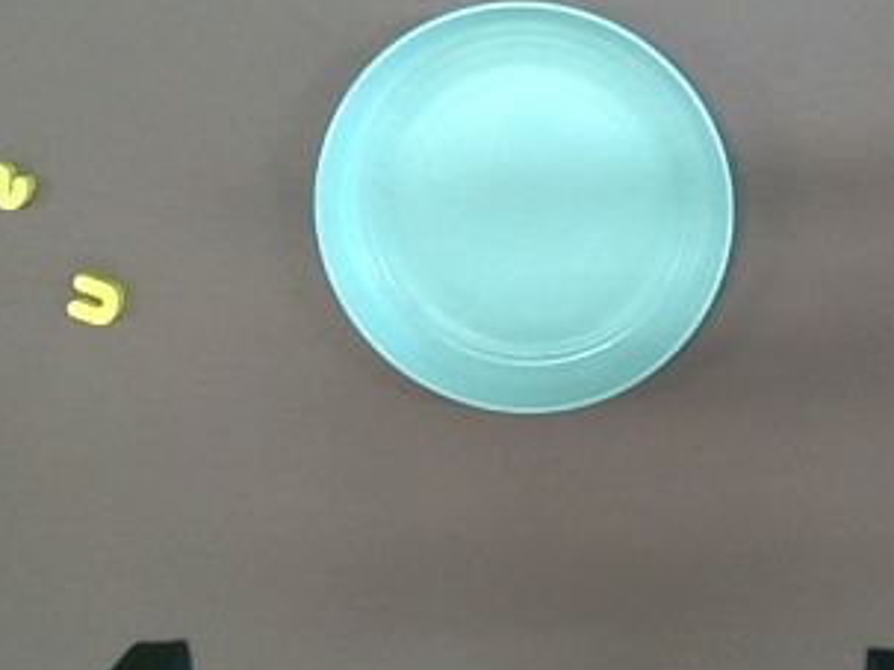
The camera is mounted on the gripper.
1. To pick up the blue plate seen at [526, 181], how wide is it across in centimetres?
19.9 centimeters
